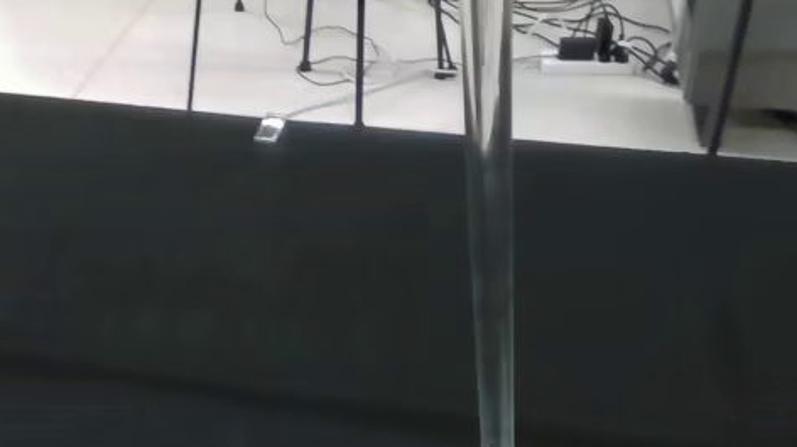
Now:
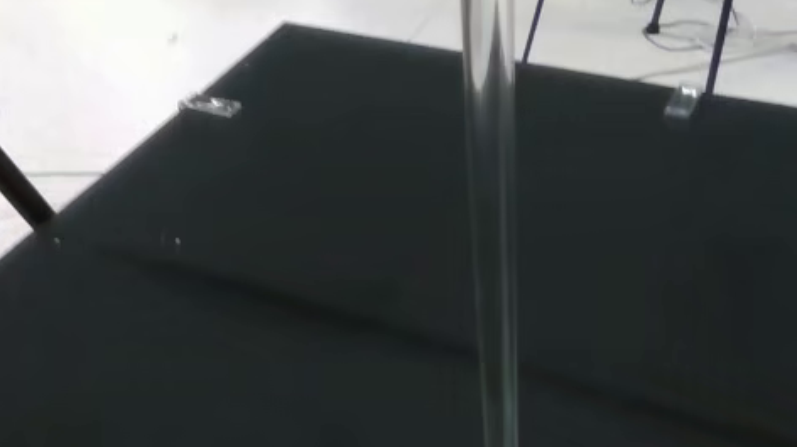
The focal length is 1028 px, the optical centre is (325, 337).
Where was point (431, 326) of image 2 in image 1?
[50, 352]
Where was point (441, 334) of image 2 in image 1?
[60, 358]
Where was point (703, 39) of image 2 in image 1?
[350, 73]
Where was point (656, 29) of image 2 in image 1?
[307, 67]
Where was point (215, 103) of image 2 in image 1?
out of view
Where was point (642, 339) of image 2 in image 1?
[236, 337]
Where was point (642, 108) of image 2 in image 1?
[237, 140]
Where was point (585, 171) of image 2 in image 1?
[188, 199]
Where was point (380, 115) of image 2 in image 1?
out of view
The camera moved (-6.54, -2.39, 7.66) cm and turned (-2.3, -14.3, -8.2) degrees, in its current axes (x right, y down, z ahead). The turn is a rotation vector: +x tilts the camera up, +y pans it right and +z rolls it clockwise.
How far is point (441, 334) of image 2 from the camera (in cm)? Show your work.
Match in image 1: (60, 358)
Lens distortion: small
Corrected for the turn = (60, 358) rotated by (2.3, 14.3, 8.2) degrees = (324, 298)
Disparity in x = 324 - 441 = -117 px
Pixels from centre = 324 - 325 = -1 px
Depth = (focal length · move right - pixels from centre · move ahead) / disparity = (1028 · (-6.54) - (-1) · 7.66) / (-117) = (-6723.12 - (-7.66)) / (-117) = -6715.46 / (-117) = 57.4 cm
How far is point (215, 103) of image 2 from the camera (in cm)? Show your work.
Match in image 1: out of view, so can't triangulate
Depth by eye ≈ 79.0 cm
